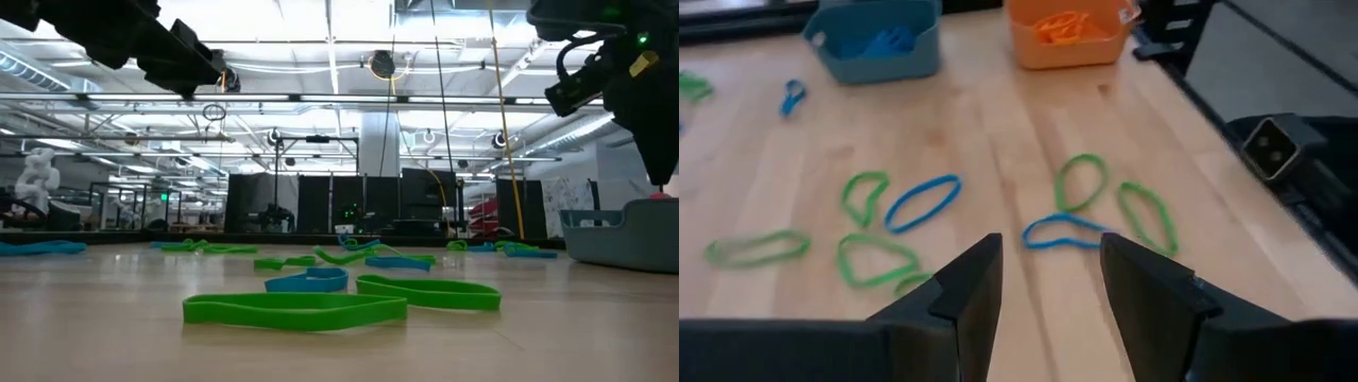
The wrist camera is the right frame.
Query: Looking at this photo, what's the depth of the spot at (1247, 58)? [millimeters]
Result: 1922 mm
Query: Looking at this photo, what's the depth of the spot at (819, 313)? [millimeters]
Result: 245 mm
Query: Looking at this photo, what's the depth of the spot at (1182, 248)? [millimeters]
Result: 271 mm
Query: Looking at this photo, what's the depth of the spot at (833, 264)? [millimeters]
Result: 270 mm
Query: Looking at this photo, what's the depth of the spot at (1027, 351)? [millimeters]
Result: 226 mm
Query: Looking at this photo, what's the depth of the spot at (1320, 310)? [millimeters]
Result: 237 mm
